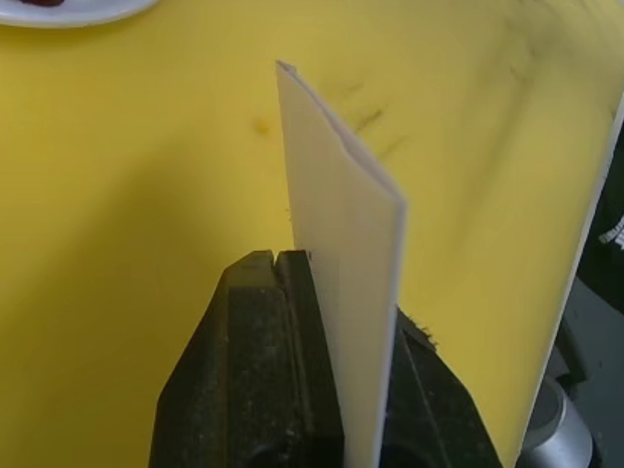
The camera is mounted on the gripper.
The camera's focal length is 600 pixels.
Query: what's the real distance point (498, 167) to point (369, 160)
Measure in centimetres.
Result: 17.8 centimetres
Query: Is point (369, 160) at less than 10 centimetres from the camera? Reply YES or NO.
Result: YES
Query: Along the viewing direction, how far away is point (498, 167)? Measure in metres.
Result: 0.228 metres
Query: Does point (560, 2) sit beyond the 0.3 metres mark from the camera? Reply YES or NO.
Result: YES
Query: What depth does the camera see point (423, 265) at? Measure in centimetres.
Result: 17.6 centimetres
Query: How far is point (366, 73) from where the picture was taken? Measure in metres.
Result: 0.200 metres
